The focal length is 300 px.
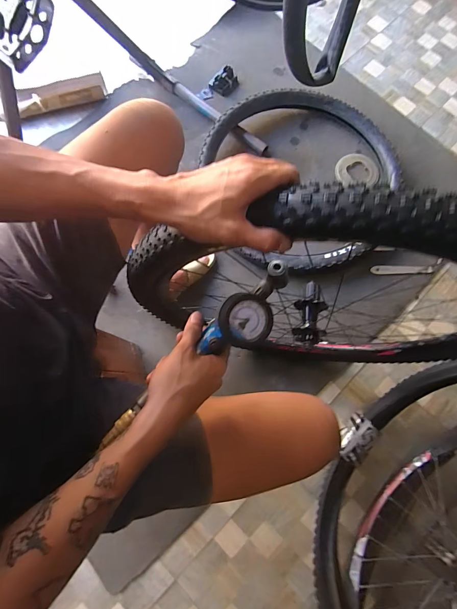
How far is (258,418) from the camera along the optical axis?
1.437 ft

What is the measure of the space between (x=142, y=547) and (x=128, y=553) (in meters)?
0.036

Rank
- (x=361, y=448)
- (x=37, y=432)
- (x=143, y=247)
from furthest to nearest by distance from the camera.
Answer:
(x=361, y=448)
(x=143, y=247)
(x=37, y=432)

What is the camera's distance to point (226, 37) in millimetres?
1245

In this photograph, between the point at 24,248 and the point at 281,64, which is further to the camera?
the point at 281,64

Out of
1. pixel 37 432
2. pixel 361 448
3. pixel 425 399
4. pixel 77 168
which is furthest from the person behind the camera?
pixel 425 399

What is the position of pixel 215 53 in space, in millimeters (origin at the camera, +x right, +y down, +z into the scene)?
(-54, -1029, 1247)

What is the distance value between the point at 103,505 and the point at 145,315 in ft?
2.395

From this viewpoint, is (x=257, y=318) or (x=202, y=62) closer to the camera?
(x=257, y=318)

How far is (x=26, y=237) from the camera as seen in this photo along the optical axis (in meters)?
0.418

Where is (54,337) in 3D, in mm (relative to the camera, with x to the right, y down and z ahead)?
(-210, 40, 367)

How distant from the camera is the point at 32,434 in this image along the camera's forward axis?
333 millimetres

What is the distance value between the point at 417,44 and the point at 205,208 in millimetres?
1583

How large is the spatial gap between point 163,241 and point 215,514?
80.0cm

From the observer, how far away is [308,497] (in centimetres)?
83.7

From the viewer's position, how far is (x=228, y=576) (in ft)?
2.627

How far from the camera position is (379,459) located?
0.848m

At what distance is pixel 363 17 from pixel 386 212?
1573mm

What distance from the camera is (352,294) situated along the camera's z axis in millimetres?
1000

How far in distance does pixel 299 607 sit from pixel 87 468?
82.6 centimetres

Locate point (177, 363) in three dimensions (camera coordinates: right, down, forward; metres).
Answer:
(-0.056, 0.065, 0.335)

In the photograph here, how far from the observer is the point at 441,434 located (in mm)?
773

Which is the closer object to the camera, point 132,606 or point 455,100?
point 132,606
